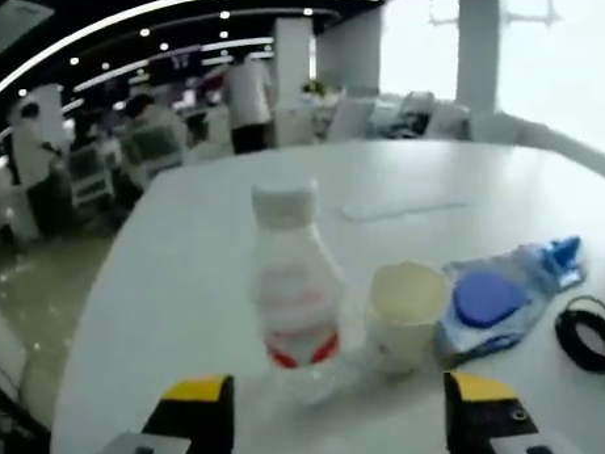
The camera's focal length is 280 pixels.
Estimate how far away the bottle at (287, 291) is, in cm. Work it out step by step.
Physical span: about 5.1 cm
Opposite edges: (252, 291), (343, 291)
Span in pixels = 343 - 252 = 91 px
Distance from the camera = focal length * physical span / span in pixels = 280 * 5.1 / 91 = 15.7 cm
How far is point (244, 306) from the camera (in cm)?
30.1
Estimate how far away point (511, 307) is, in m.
0.280
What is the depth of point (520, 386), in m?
0.207
